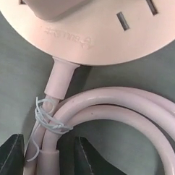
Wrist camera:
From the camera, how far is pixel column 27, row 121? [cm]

Depth: 15.3 centimetres.

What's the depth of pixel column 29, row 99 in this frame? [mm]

That's 152 millimetres.

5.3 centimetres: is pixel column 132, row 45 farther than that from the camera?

Yes.

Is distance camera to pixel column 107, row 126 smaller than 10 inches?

Yes.

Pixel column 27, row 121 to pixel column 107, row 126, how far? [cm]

Roughly 4.3 centimetres in a straight line.

